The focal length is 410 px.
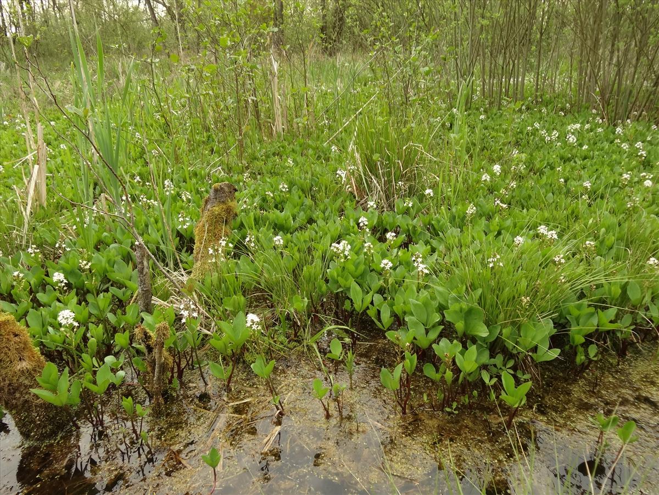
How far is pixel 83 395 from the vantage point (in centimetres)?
185

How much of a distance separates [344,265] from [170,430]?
131cm

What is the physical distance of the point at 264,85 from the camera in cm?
587

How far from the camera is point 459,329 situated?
6.69ft

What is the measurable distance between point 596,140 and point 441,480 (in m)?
5.09

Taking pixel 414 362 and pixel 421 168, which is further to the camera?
pixel 421 168

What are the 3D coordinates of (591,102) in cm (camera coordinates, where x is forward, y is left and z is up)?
(680, -435, 241)

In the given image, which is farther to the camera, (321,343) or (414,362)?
(321,343)

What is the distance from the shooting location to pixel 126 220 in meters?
1.99

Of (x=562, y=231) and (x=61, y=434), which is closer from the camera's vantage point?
(x=61, y=434)

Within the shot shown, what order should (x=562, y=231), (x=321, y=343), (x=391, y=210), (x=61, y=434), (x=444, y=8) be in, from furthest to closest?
(x=444, y=8) > (x=391, y=210) > (x=562, y=231) > (x=321, y=343) > (x=61, y=434)

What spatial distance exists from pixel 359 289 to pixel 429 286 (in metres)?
0.44

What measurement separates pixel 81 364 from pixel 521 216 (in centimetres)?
315

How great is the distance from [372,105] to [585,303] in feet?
11.0

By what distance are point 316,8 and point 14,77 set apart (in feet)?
28.1

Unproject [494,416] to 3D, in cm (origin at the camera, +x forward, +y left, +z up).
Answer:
(186, -75, -76)

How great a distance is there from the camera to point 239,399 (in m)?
2.02

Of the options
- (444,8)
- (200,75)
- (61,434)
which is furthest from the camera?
(444,8)

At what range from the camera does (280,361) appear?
228cm

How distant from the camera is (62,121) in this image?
7.21m

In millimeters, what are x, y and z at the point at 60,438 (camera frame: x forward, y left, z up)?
(1823, 1197, -845)

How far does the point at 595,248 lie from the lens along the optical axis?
2725 mm

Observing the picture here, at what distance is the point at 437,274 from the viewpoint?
2.62m
